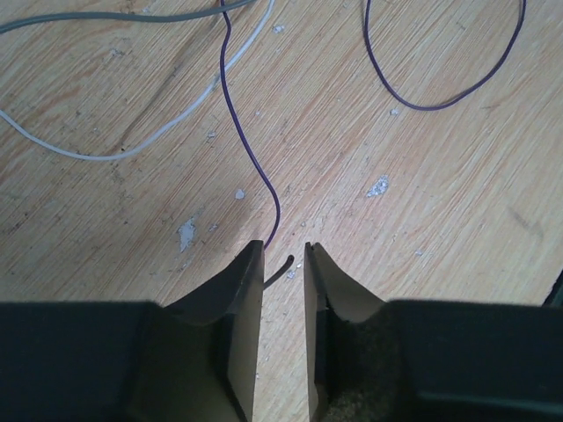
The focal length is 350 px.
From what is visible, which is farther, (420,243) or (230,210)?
(420,243)

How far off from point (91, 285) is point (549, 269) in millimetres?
308

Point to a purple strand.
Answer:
[230, 105]

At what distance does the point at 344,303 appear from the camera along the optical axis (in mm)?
80

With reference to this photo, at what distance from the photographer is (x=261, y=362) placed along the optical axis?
7.90 inches

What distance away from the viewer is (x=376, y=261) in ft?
0.70

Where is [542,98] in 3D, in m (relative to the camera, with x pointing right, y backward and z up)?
(0.185, -0.237, 0.077)

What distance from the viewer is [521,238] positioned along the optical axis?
9.60 inches

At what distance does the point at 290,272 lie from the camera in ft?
0.66

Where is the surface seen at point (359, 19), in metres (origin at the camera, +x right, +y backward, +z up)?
(0.047, -0.197, 0.109)

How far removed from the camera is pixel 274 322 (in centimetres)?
20.1

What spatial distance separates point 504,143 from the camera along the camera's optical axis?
23.2 centimetres

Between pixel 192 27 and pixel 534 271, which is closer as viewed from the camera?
pixel 192 27

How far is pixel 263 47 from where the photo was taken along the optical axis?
0.608 ft

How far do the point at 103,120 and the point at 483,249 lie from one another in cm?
24.8

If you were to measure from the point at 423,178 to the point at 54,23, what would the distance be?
21.5cm

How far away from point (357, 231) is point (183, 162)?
0.11 metres

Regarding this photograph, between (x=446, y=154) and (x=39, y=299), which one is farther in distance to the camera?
(x=446, y=154)
